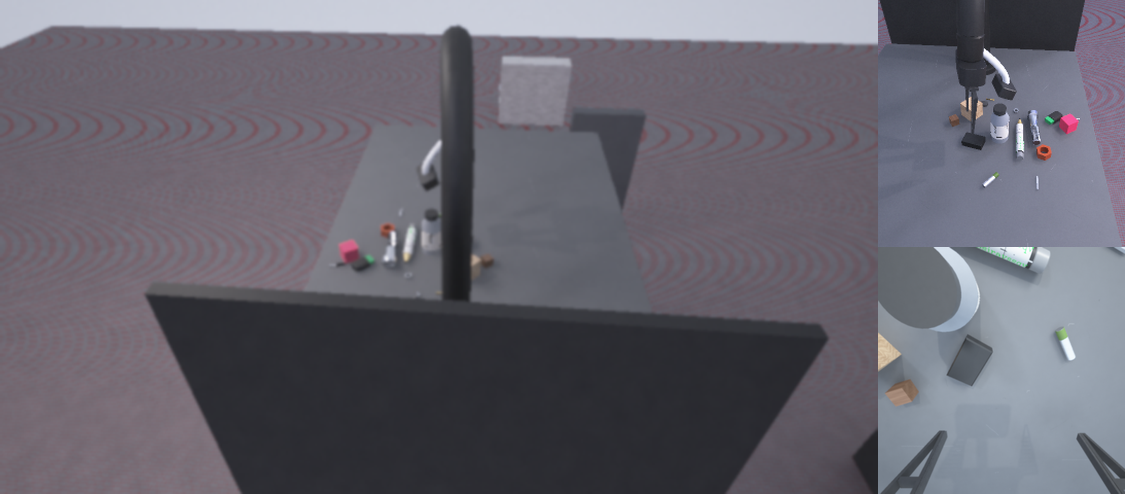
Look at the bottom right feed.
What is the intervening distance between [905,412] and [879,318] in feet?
0.407

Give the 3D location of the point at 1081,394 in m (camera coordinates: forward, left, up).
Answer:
(0.220, -0.126, -0.039)

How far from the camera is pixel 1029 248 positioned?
11.7 cm

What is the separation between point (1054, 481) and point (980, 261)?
44.3cm

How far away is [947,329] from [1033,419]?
0.200 m

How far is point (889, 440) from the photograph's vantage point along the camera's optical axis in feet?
0.702

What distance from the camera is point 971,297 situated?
0.251 feet

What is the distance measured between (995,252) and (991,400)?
0.554ft

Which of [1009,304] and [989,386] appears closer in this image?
[1009,304]

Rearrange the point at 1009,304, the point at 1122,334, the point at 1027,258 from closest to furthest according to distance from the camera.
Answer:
the point at 1027,258, the point at 1009,304, the point at 1122,334

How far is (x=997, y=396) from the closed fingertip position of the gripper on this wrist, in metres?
0.119

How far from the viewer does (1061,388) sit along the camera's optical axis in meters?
0.210

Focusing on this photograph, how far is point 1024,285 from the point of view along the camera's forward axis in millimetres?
144

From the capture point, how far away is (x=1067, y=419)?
242 millimetres

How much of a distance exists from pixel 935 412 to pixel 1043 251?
225mm

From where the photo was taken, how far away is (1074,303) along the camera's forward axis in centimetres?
15.8

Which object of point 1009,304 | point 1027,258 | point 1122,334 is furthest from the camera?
point 1122,334

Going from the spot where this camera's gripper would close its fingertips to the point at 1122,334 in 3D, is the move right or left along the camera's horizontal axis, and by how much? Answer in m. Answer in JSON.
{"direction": "right", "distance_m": 0.151}

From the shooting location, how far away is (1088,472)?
333 mm

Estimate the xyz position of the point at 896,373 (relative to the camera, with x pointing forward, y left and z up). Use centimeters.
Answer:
(16.9, 12.7, -0.3)

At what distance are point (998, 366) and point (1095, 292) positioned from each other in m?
0.139

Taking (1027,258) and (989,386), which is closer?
(1027,258)

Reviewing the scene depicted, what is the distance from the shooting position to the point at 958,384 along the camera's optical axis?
18.6 centimetres

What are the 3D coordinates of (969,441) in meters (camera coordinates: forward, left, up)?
(0.237, 0.055, -0.121)

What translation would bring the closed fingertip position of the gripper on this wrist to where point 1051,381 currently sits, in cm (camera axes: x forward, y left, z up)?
(11.8, -6.6, 2.3)
